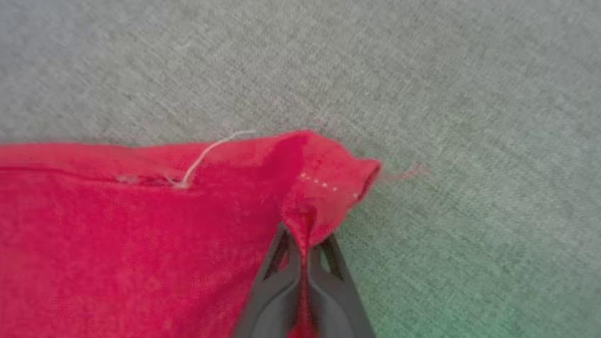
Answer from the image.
Depth of the surface at column 135, row 164 from the viewer? No need to be exact.
11 cm
I'm checking: the surface at column 135, row 195 further than 4 cm from the camera?
Yes
Give me the depth of the surface at column 500, row 282. No need to be exact.
11 cm
distance from camera to the surface at column 198, row 0? No need to be exact.
12 cm
